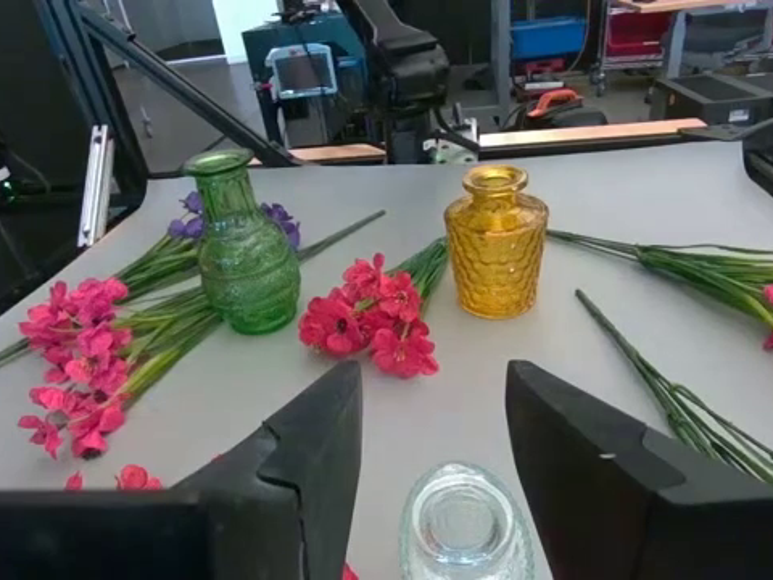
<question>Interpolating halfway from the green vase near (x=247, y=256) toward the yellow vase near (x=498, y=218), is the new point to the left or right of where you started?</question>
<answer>right</answer>
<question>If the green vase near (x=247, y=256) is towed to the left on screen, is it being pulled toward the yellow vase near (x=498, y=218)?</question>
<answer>no</answer>
